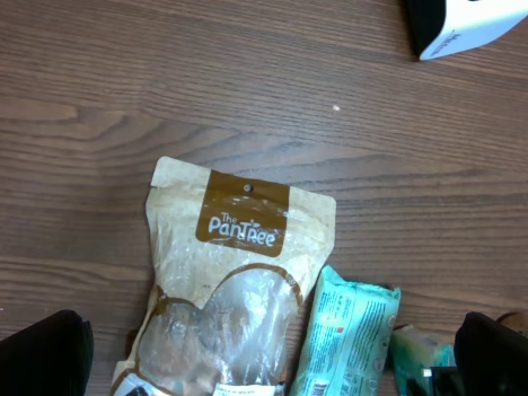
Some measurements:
- Is the brown PanTree snack bag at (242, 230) positioned to the left or right of the gripper in this frame?
- Left
- Looking down the gripper's axis, how far ahead of the tips is the green packet at (354, 310)? A rough figure will do. Spell it out.
- Sixteen centimetres
- Would the brown PanTree snack bag remain out ahead of the end effector after it moves 23 centimetres forward? (yes/no)
- No
